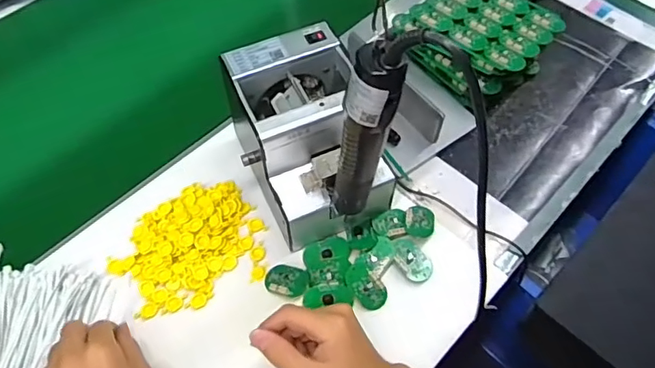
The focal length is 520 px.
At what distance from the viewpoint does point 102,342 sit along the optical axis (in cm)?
45.7

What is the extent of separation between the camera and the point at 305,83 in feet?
1.927

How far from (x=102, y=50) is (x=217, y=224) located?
450 millimetres

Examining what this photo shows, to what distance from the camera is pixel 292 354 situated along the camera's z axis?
44.1 centimetres

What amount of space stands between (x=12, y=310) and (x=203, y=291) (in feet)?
0.614

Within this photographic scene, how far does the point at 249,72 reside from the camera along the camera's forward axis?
1.762 feet

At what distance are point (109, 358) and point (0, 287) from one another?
0.175 metres

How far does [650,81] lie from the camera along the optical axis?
0.734 meters

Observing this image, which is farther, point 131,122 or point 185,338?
point 131,122

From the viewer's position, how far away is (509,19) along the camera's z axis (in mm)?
687

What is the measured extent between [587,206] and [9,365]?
96.0cm

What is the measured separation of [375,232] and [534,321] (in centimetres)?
25.5

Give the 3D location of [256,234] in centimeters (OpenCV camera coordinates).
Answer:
(-8.0, 5.7, 59.3)

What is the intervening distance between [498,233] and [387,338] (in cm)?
18.1

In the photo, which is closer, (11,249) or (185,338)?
(185,338)

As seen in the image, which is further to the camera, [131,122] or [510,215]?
[131,122]

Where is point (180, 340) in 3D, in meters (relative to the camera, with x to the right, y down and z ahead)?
(-0.144, 0.154, 0.515)

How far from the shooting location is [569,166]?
64.8cm

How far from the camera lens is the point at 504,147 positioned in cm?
66.0

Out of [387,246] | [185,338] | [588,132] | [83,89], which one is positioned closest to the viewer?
[185,338]

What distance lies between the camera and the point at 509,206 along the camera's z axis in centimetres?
62.3

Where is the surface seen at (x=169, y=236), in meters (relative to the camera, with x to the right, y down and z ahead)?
(-0.172, 0.057, 0.569)

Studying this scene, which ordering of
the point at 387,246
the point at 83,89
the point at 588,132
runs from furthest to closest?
the point at 83,89
the point at 588,132
the point at 387,246
